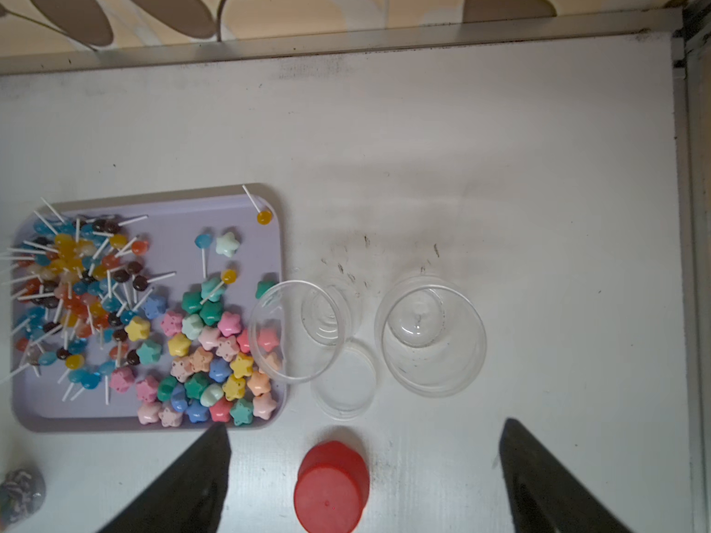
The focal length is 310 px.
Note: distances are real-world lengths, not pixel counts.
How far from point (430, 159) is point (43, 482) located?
535 mm

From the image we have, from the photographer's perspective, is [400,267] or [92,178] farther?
[92,178]

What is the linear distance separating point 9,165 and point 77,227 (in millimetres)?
133

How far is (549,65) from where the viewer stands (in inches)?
12.19

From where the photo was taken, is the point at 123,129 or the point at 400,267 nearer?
the point at 400,267

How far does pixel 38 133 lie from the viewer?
37.5 cm

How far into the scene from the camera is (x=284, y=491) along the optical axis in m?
0.315

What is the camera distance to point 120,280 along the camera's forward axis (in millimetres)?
336

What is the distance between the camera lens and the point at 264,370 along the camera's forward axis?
0.308m

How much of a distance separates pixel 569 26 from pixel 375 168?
0.789 feet

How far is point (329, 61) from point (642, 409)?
1.455 feet

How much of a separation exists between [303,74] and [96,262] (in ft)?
0.981

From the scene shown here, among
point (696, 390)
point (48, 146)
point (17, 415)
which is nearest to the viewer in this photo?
point (696, 390)

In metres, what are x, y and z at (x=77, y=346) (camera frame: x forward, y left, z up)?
(0.341, 0.304, -0.081)

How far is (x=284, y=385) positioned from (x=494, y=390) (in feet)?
0.675

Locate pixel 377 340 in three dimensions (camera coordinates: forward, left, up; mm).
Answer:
(313, -23, -70)

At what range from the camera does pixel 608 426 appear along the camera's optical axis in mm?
285

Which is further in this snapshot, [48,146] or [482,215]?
[48,146]

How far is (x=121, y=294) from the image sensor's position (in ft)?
1.135

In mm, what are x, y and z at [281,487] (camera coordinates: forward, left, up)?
(316, 74, -209)

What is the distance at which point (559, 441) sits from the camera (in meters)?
0.288

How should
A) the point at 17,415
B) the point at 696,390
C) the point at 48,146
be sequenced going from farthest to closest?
the point at 48,146 → the point at 17,415 → the point at 696,390

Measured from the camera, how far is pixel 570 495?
6.8 cm
